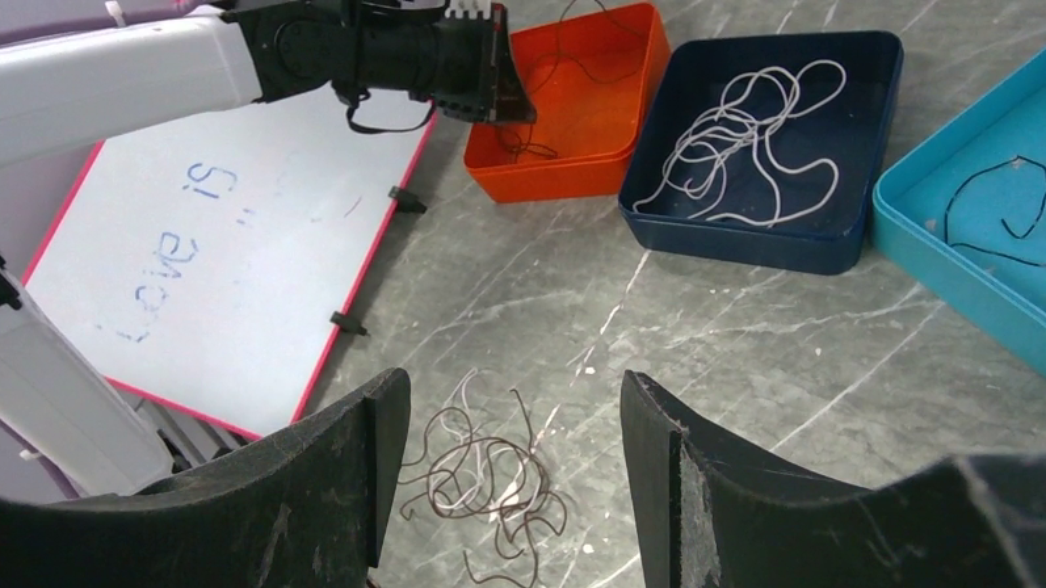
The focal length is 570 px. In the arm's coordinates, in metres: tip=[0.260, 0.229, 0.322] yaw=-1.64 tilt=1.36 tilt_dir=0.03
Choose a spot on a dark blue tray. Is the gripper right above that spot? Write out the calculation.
Dark blue tray: at (814, 246)
Where the gripper would land: (712, 520)
Gap right in the picture ≈ 0.100 m
Gap up in the picture ≈ 0.173 m
Picture right, in the arm's axes = (cos(yaw), sin(yaw)) = (cos(-1.64), sin(-1.64)) = (-0.069, -0.998)
Picture up, in the arm's axes = (-sin(yaw), cos(yaw)) = (0.998, -0.069)
Move = gap right · picture right + gap up · picture up = 0.100 · (-0.069, -0.998) + 0.173 · (0.998, -0.069) = (0.166, -0.112) m
Target = tip + move = (0.260, 0.229) + (0.166, -0.112) = (0.426, 0.117) m
Length of the move = √(0.166² + (-0.112)²) = 0.200 m
Lined up (within 0.02 m)? 0.200 ≥ 0.02, so no
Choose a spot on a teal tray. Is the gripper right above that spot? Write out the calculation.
Teal tray: at (1019, 298)
Where the gripper would land: (712, 520)
Gap right in the picture ≈ 0.197 m
Gap up in the picture ≈ 0.105 m
Picture right, in the arm's axes = (cos(yaw), sin(yaw)) = (cos(-1.64), sin(-1.64)) = (-0.069, -0.998)
Picture up, in the arm's axes = (-sin(yaw), cos(yaw)) = (0.998, -0.069)
Move = gap right · picture right + gap up · picture up = 0.197 · (-0.069, -0.998) + 0.105 · (0.998, -0.069) = (0.091, -0.204) m
Target = tip + move = (0.260, 0.229) + (0.091, -0.204) = (0.351, 0.025) m
Length of the move = √(0.091² + (-0.204)²) = 0.223 m
Lined up (within 0.02 m)? 0.223 ≥ 0.02, so no
